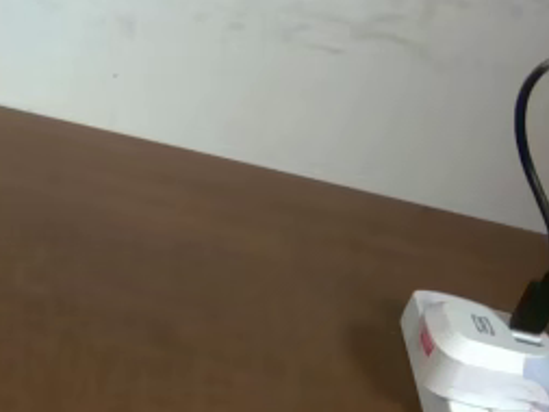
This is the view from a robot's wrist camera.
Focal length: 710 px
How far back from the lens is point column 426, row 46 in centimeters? 60.1
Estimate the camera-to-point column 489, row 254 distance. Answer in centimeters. 61.1
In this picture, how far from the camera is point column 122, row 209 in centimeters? 50.5
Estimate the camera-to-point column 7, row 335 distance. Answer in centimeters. 35.2
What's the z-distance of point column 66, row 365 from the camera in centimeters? 34.7
